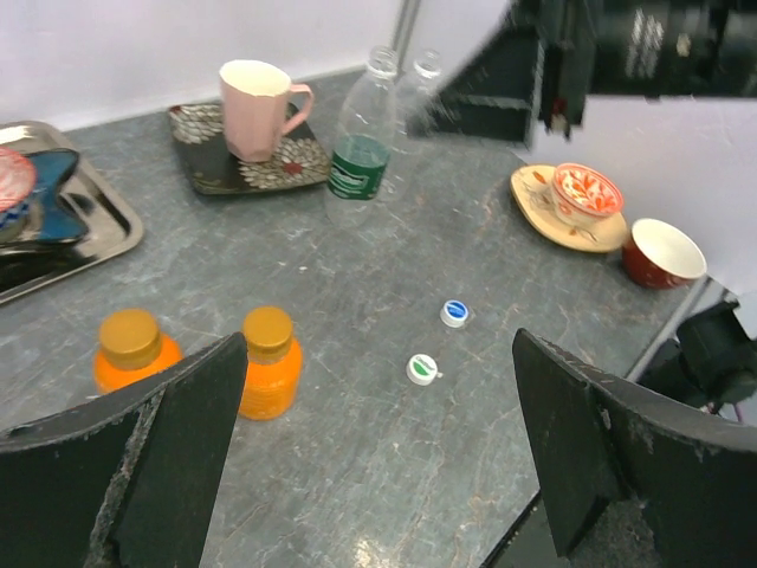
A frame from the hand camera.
If the photo were rotated 180 degrees, which side of the blue-and-white bottle cap at pixel (455, 312) would the orange bottle at pixel (275, 352) be on, right or left?
(A) right
(B) left
-> (A) right
Would a person facing the camera see the blue-and-white bottle cap at pixel (455, 312) to the right of the orange bottle at pixel (275, 352)?
(A) yes
(B) no
-> (B) no
